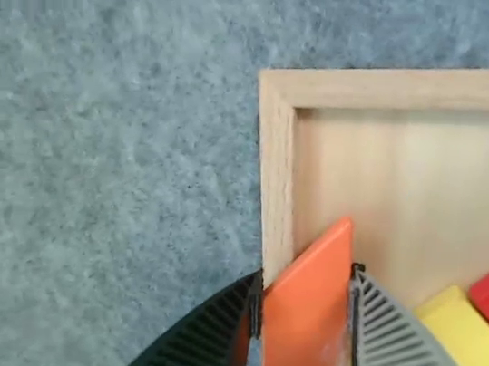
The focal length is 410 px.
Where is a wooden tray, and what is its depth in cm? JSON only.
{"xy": [452, 167], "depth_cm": 11.4}
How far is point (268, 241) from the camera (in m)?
0.126
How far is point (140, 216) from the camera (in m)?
0.144
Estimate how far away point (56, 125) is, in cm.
14.0
